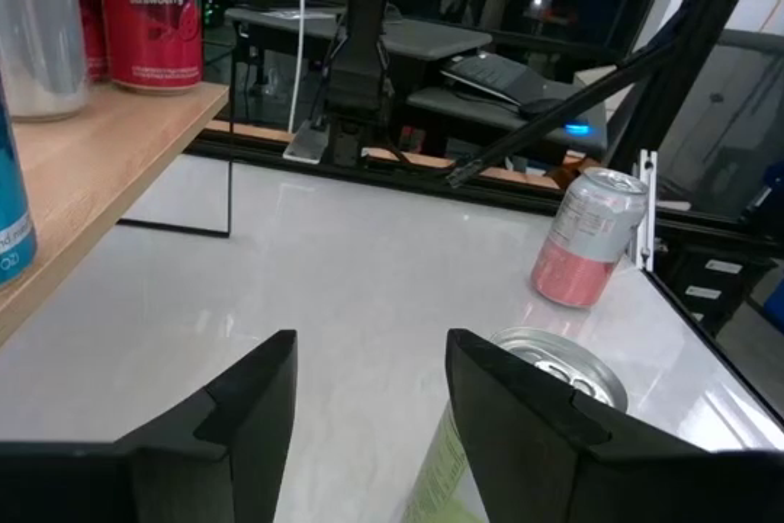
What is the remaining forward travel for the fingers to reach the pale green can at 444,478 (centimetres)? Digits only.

6.3

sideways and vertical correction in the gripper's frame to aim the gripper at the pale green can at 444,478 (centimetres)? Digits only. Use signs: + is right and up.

[4.1, -10.0]

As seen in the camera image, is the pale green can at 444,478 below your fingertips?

yes

